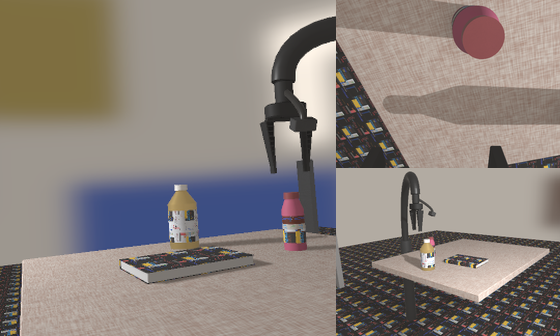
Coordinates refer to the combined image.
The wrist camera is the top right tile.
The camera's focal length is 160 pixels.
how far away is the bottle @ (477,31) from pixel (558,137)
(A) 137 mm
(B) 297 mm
(B) 297 mm
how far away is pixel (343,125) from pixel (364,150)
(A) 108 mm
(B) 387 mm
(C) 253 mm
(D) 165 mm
(C) 253 mm
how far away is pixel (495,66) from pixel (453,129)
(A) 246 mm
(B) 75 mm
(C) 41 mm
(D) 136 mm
(D) 136 mm
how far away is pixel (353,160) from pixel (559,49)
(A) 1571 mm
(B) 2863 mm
(A) 1571 mm
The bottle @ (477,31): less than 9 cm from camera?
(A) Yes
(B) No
(B) No
